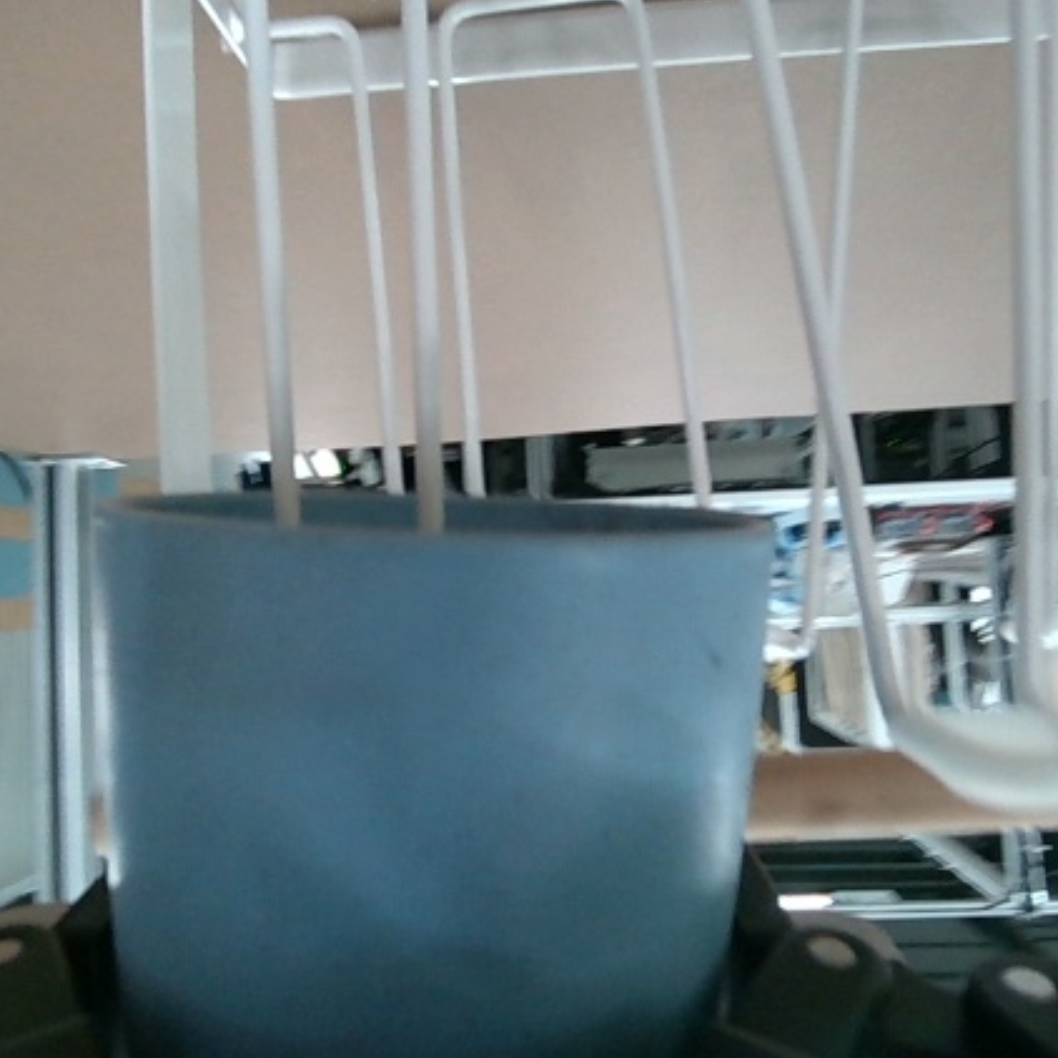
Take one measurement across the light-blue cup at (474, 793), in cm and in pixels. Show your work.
Actual span ≈ 6.6 cm
Edges: (114, 793), (745, 793)
Apparent span = 745 - 114 = 631 px
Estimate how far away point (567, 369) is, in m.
0.604
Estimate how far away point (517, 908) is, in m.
0.089
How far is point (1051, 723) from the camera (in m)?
0.110
